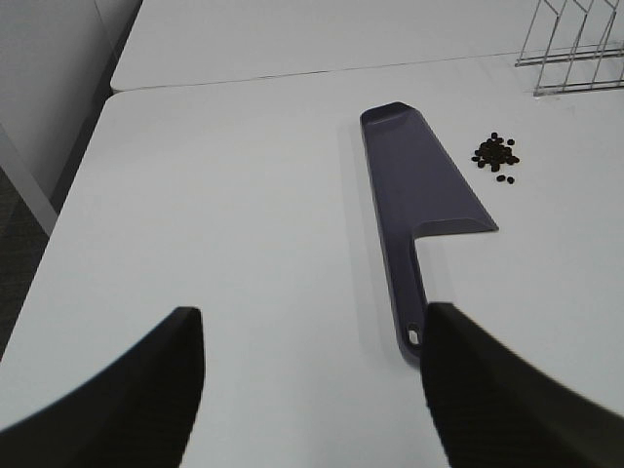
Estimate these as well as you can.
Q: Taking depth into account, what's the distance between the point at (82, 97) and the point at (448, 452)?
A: 71.2 cm
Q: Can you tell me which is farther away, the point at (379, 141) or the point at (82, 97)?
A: the point at (82, 97)
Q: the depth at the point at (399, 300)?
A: 41.3 cm
